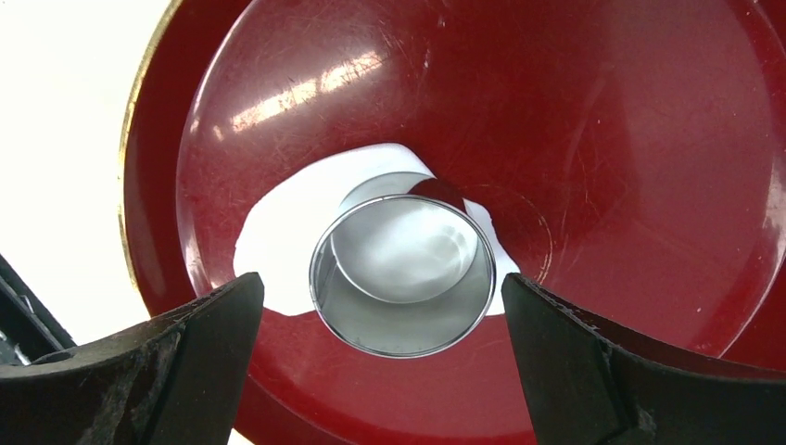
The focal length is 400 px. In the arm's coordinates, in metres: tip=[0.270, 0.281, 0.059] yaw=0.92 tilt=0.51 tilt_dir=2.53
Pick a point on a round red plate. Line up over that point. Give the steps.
Round red plate: pixel (593, 110)
Spot straight below the gripper: (385, 249)
Error right in the image: about 0.085 m
Error up in the image: about 0.058 m
Image right, in the arm's axes = (cos(yaw), sin(yaw)) = (cos(0.92), sin(0.92)) = (0.606, 0.796)
Image up, in the arm's axes = (-sin(yaw), cos(yaw)) = (-0.796, 0.606)
Move = error right * image right + error up * image up = 0.085 * (0.606, 0.796) + 0.058 * (-0.796, 0.606) = (0.005, 0.103) m
New position = tip + move = (0.270, 0.281) + (0.005, 0.103) = (0.275, 0.384) m
Length of the move = sqrt(0.005^2 + 0.103^2) = 0.103 m
Lined up before the move (within 0.02 m)? 0.103 >= 0.02, so no
